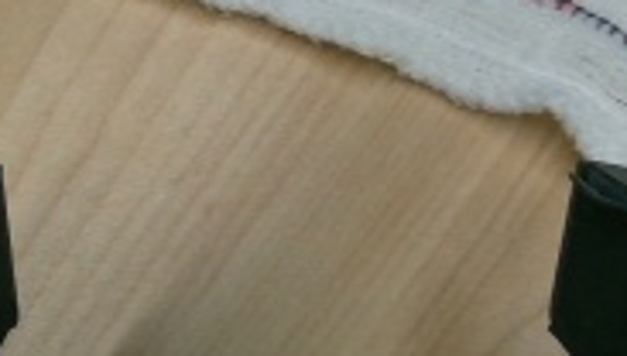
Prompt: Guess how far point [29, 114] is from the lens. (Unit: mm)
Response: 134 millimeters

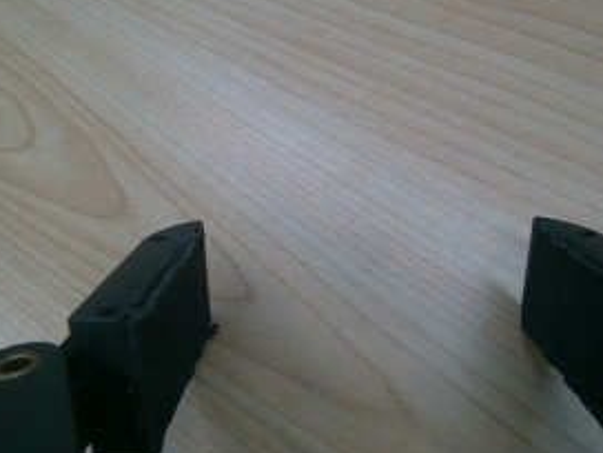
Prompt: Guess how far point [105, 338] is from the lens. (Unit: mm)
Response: 62 millimeters

